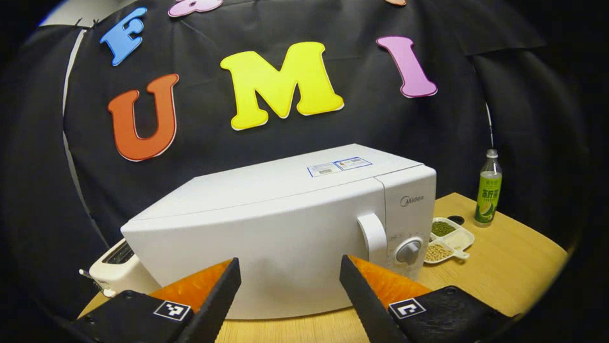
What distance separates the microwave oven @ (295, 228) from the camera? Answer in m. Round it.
0.19 m
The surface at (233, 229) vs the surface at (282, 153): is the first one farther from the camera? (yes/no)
no
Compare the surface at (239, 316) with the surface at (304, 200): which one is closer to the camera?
the surface at (304, 200)
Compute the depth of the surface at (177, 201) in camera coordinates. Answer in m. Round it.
0.25 m
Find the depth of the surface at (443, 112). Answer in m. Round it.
0.60 m
